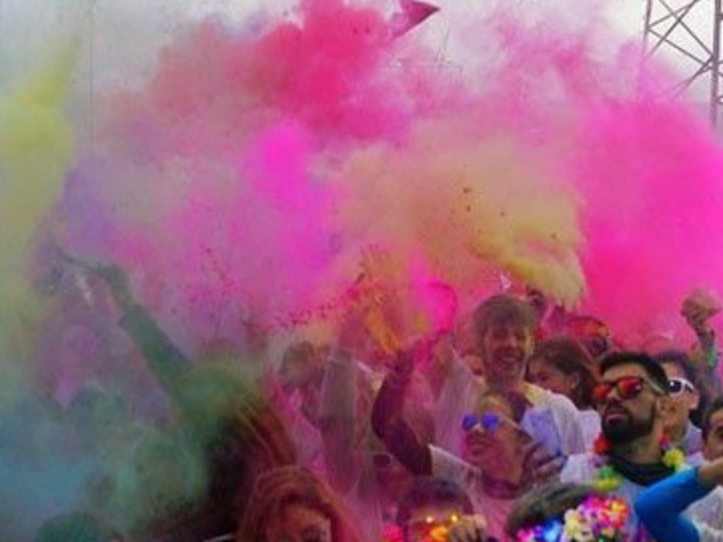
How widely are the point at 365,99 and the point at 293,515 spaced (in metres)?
2.81

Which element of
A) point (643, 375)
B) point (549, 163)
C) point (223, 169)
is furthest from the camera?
point (549, 163)

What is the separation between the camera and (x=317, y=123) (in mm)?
6774

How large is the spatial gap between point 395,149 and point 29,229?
6.44ft

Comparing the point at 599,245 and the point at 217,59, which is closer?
the point at 217,59

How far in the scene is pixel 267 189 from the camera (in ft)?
21.1

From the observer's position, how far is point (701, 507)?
5158mm

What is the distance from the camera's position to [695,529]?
4800 mm

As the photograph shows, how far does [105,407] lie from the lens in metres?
5.58

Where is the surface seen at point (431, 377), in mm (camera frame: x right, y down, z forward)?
(280, 425, 7067)

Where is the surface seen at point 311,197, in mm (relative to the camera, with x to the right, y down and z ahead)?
(-185, -275, 6579)

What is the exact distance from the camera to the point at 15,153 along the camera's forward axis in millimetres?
5587

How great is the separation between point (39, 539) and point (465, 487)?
5.18ft

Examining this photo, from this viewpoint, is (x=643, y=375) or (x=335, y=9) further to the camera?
(x=335, y=9)

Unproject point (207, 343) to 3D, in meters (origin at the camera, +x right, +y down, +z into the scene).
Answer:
(-0.53, 0.25, 6.12)

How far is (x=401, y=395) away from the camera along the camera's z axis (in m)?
6.26

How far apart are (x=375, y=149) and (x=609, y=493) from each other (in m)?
2.64

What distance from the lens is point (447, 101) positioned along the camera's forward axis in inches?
304

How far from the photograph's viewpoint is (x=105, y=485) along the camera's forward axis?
5369 mm

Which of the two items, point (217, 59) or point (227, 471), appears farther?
point (217, 59)

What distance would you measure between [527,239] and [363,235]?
124 cm

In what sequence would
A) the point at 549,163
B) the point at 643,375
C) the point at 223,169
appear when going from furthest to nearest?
the point at 549,163, the point at 223,169, the point at 643,375

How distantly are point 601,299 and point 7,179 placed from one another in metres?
4.81
